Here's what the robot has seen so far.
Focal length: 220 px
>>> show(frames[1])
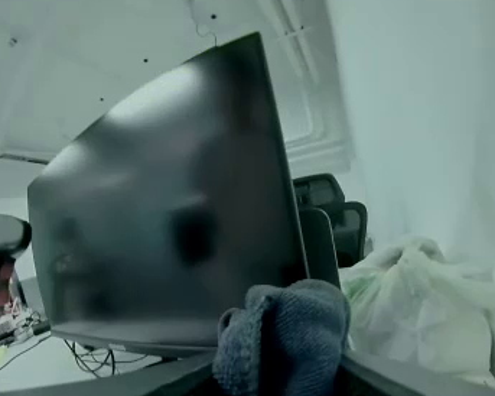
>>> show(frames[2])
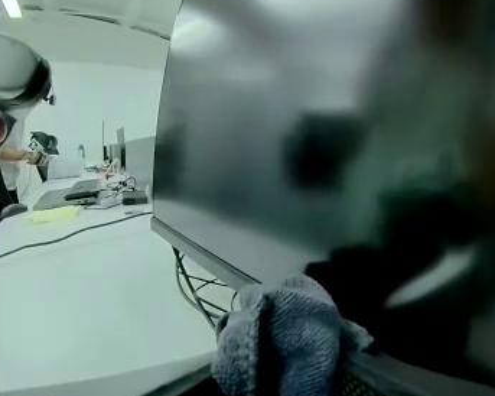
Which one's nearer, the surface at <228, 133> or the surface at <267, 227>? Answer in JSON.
{"answer": "surface at <267, 227>"}

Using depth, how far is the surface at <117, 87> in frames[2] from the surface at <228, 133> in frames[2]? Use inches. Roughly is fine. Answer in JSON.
{"answer_in": 193}

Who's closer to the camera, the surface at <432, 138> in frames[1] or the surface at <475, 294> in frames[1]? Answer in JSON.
{"answer": "surface at <475, 294> in frames[1]"}

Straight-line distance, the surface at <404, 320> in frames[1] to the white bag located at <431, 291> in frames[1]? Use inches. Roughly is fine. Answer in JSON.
{"answer_in": 2}

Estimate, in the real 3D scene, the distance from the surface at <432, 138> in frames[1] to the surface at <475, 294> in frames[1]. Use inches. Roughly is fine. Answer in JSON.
{"answer_in": 14}

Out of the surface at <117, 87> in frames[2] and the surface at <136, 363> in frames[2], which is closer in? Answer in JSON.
{"answer": "surface at <136, 363> in frames[2]"}

